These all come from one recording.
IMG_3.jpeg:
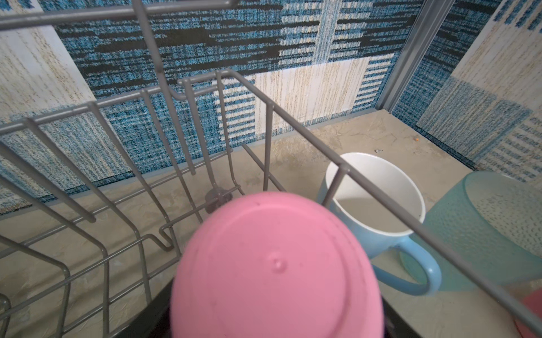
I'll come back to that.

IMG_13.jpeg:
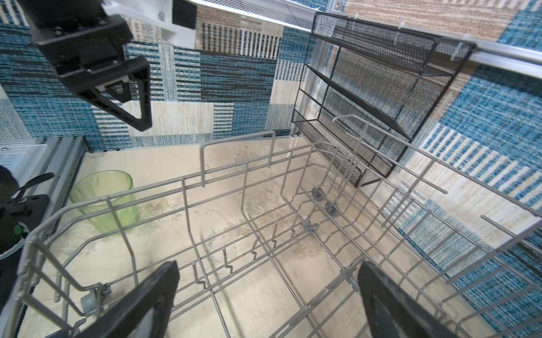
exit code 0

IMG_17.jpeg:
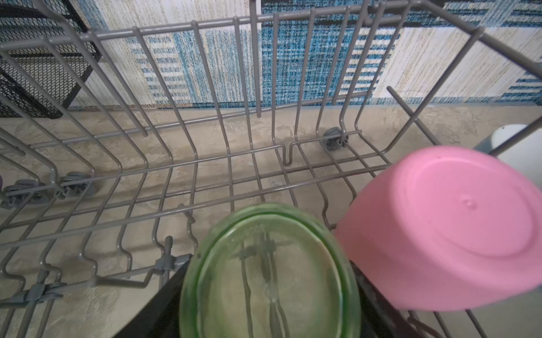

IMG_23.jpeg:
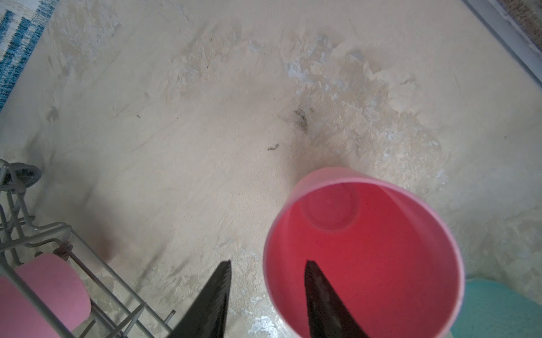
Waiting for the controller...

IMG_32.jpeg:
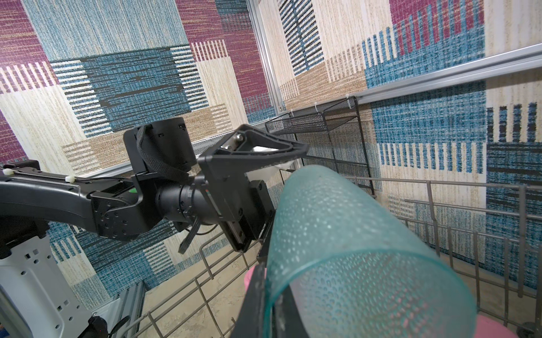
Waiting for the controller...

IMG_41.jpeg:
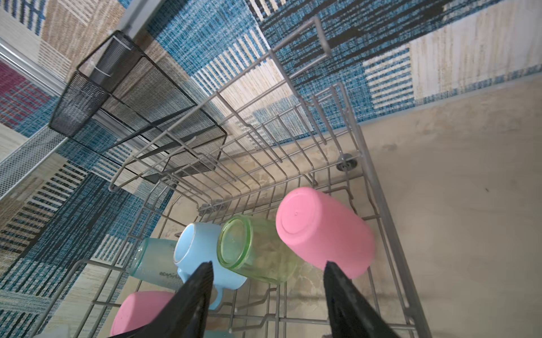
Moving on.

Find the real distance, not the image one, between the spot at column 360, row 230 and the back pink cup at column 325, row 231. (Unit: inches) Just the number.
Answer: 2.4
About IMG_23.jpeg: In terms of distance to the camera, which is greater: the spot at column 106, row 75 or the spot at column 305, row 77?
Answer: spot at column 106, row 75
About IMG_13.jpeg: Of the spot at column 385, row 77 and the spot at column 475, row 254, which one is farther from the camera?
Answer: spot at column 385, row 77
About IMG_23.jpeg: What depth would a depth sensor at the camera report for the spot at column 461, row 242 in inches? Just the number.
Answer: 6.3
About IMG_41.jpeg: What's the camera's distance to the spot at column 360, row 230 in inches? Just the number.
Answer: 8.3
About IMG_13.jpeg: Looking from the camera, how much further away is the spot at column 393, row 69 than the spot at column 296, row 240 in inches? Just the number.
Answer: 3.0
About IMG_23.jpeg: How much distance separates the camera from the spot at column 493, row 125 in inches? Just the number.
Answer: 5.8
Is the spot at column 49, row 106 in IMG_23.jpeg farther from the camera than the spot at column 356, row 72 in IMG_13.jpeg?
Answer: No.
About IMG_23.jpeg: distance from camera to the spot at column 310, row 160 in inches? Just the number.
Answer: 7.1
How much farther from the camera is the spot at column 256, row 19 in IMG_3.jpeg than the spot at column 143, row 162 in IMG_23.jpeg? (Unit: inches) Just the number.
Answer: 1.4
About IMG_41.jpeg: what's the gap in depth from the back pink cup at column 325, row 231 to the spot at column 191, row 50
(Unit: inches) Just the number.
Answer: 9.3
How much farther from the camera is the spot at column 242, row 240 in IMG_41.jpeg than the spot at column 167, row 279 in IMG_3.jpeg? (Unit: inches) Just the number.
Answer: 5.7
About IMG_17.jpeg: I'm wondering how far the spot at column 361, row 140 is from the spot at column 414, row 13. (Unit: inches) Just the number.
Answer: 7.0
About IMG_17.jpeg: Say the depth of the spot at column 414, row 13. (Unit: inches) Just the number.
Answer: 10.6
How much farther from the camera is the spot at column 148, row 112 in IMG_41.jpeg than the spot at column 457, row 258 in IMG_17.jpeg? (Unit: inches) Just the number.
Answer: 20.8
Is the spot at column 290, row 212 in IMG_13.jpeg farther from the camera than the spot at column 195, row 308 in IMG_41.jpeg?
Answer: Yes.
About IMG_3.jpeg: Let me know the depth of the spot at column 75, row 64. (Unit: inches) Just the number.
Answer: 8.1
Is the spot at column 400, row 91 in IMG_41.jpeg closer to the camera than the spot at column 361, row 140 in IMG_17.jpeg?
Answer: No.
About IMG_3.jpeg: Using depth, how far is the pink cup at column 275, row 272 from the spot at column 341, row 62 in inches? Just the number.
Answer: 15.7
